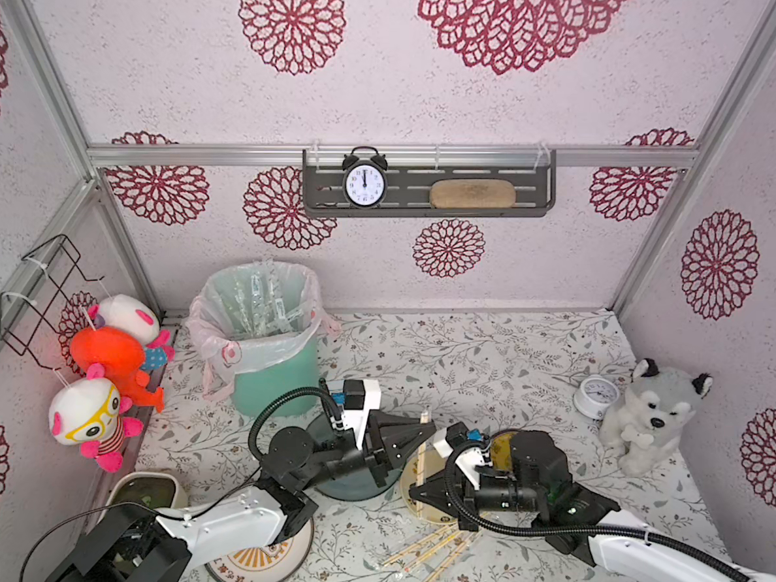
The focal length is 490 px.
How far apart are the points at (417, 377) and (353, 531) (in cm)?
38.1
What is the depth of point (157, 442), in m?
1.007
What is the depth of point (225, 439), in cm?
100.9
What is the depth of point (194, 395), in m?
1.076
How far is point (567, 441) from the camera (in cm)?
100.5
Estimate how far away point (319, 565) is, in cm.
84.8
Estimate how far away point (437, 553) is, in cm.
86.0
